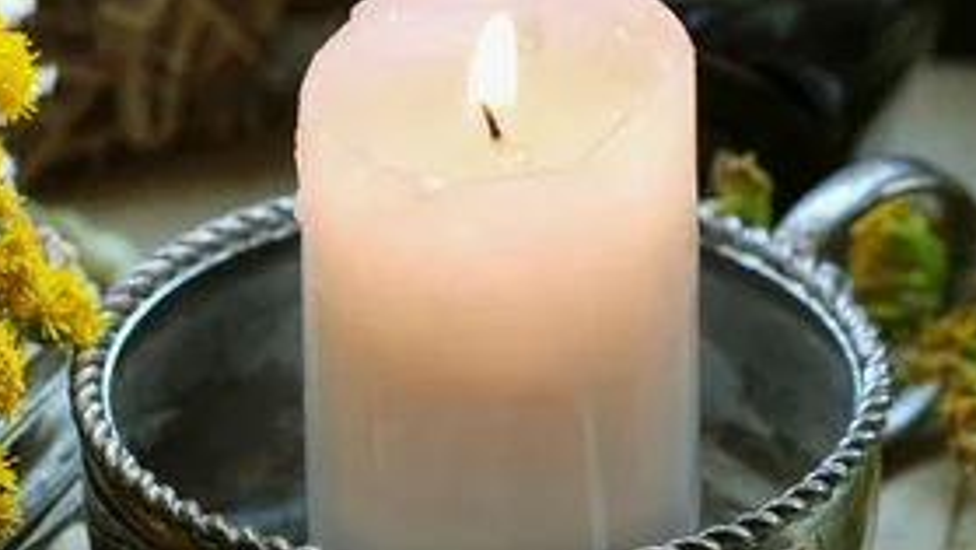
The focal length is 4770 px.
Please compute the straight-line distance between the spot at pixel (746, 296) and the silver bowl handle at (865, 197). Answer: About 2.6 cm.
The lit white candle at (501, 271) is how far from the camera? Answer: About 69.0 cm.
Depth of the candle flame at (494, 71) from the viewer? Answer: About 70.4 cm.
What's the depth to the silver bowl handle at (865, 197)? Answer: About 77.7 cm.
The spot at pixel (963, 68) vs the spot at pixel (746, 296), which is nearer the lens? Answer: The spot at pixel (746, 296).
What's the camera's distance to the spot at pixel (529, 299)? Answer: About 69.3 cm.
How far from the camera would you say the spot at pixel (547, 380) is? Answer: About 70.0 cm.
